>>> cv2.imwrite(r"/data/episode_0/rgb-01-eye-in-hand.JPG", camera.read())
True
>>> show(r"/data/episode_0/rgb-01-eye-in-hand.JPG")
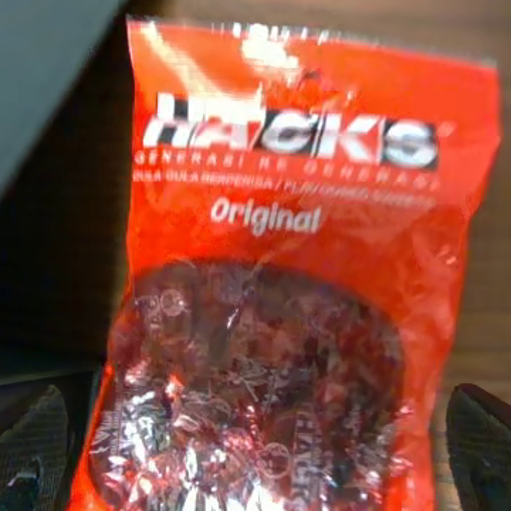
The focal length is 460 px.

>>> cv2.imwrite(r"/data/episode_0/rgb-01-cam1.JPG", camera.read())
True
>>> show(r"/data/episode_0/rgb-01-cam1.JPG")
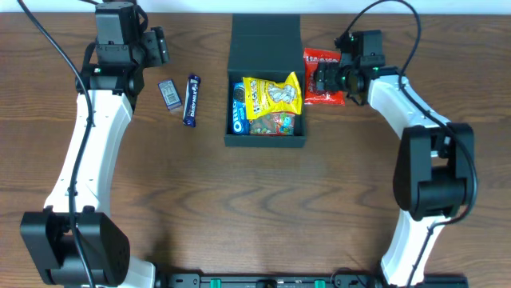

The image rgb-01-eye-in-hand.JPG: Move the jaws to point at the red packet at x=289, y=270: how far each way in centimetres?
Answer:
1.0cm right, 1.7cm up
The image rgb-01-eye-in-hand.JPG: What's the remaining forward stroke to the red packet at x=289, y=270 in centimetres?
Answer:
3.5cm
